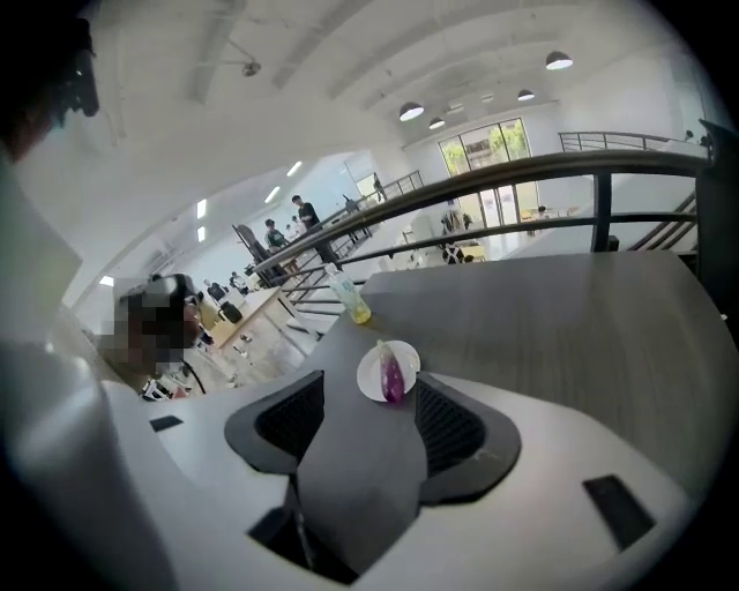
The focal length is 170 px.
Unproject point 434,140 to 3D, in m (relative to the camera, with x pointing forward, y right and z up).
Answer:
(4.974, 2.374, 5.685)

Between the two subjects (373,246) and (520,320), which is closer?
(520,320)

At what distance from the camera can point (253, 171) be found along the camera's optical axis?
187.1cm

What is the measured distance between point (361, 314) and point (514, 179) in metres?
0.698

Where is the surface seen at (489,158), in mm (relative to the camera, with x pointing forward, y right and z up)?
(4780, 4425, 5068)

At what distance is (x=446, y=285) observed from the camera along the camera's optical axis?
19.69 inches

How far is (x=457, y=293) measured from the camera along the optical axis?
0.453 metres

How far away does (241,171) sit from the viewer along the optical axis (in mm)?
1746

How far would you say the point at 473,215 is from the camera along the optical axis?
20.857 feet

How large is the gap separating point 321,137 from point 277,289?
3.257m

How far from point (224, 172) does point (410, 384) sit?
2.897 meters

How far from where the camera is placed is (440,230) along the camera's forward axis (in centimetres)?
707.2

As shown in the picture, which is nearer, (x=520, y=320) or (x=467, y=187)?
(x=520, y=320)

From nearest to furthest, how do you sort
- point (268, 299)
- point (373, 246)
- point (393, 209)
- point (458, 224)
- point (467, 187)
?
point (467, 187)
point (393, 209)
point (268, 299)
point (373, 246)
point (458, 224)

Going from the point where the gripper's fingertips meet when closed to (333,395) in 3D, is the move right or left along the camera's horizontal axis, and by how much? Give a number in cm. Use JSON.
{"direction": "left", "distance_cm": 8.1}

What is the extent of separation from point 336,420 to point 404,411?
0.491 feet

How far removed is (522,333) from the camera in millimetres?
280

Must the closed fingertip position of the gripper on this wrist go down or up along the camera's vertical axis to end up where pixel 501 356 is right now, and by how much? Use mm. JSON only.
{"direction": "down", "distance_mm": 63}

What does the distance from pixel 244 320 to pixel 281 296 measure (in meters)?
0.392

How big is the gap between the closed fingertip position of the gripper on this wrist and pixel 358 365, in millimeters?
342

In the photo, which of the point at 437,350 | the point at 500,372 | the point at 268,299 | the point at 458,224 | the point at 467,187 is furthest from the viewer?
the point at 458,224

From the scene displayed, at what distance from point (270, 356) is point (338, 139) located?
436.3 cm

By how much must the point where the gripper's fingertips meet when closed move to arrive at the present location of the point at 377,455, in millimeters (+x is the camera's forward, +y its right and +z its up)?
(129, 19, -222)

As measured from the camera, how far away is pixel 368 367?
1.288ft

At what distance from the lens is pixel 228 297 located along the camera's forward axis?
1.790m

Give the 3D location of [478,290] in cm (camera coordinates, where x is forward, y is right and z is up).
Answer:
(42.3, 28.9, 1.1)
